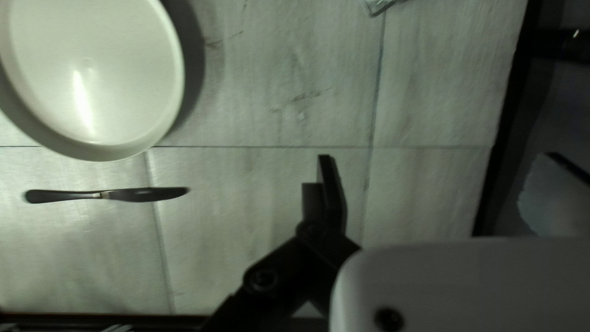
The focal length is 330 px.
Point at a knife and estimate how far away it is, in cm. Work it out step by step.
Location: (134, 194)
Opposite edges: (25, 197), (185, 194)
Apparent size = √((185 - 25)² + (197 - 194)²) = 160 px
True size ≈ 23.6 cm
Distance from the camera = focal length · true size / apparent size = 330 · 23.6 / 160 = 48.7 cm
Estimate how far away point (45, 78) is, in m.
0.42
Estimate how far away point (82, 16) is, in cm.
38.8
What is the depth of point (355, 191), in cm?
47.1
